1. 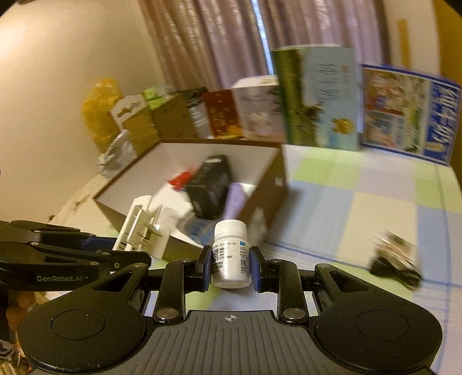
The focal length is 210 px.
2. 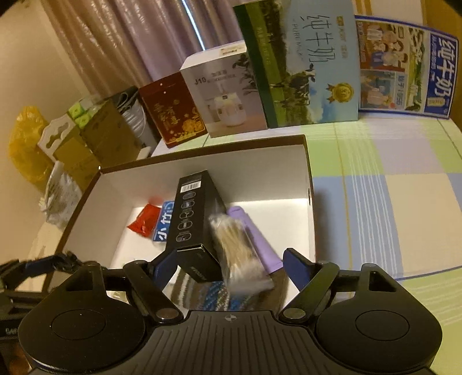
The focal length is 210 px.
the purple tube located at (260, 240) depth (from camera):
271 millimetres
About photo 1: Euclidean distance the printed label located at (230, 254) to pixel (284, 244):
251 millimetres
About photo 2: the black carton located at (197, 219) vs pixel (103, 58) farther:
pixel (103, 58)
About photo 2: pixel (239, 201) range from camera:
345 millimetres
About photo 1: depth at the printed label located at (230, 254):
131 millimetres
